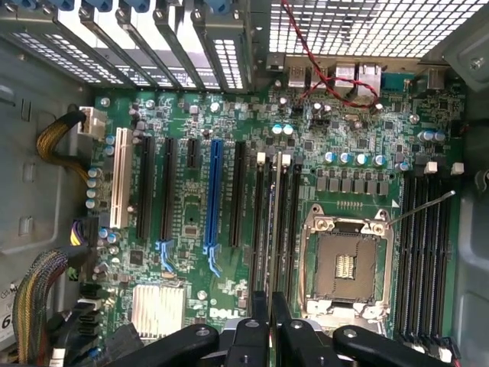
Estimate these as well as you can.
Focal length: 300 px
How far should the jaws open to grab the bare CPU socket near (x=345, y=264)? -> approximately 4.9 cm
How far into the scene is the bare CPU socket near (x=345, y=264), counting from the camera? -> approximately 25.6 cm
